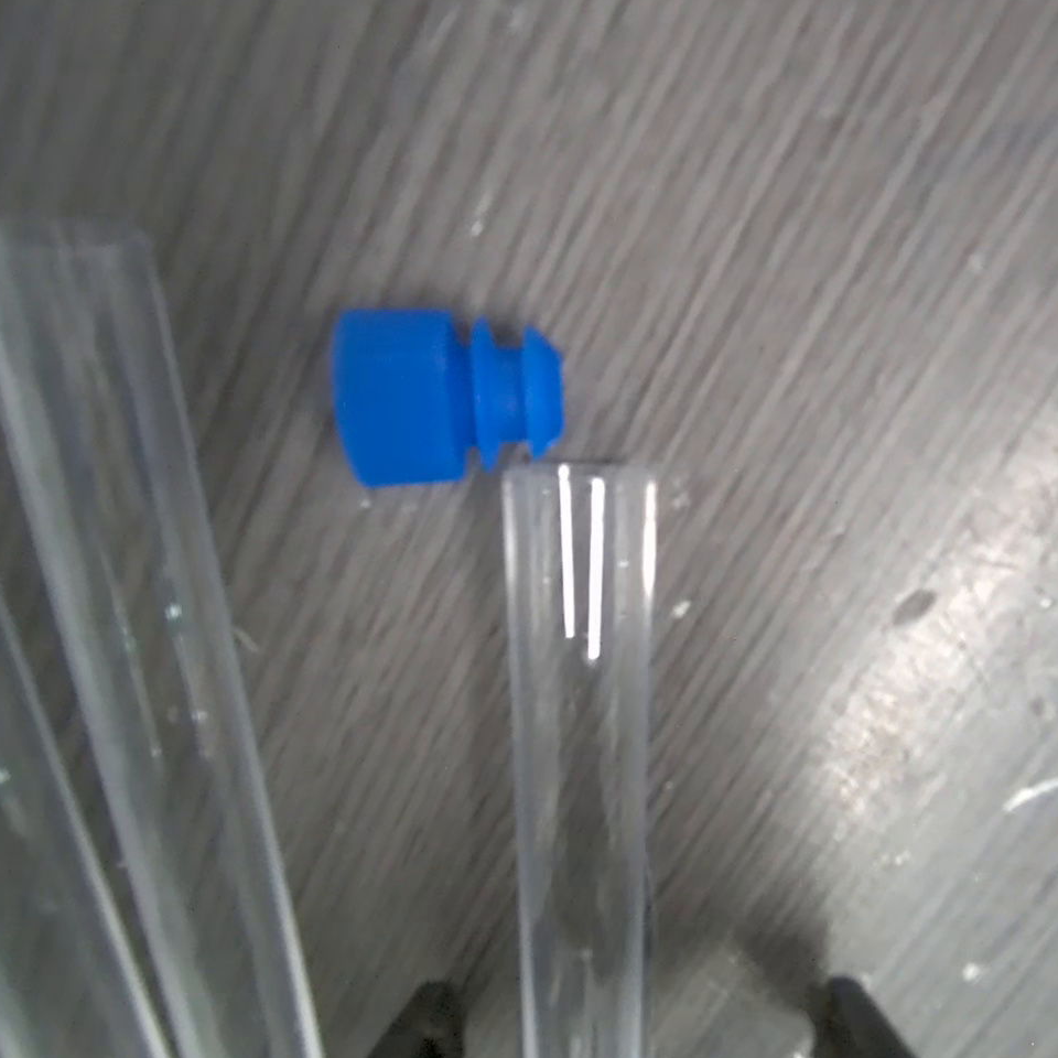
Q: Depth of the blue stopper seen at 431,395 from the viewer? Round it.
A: 7 centimetres.
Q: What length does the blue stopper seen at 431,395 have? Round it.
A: 2 centimetres.
